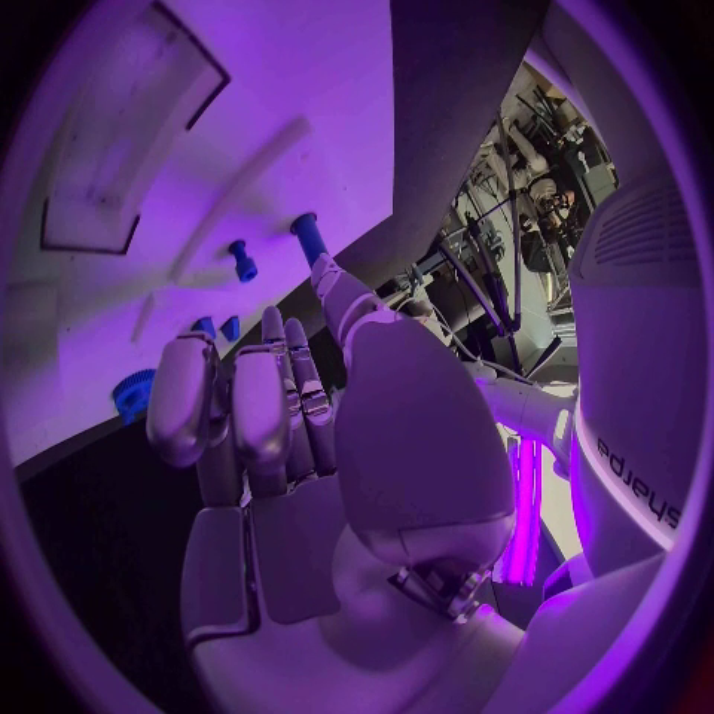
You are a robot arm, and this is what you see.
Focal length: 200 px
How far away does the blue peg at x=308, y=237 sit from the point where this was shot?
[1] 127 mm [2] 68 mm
1

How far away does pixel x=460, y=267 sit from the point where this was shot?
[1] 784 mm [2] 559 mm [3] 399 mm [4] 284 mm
2

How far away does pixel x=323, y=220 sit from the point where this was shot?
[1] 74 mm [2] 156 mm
2

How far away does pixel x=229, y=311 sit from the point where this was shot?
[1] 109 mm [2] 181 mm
2

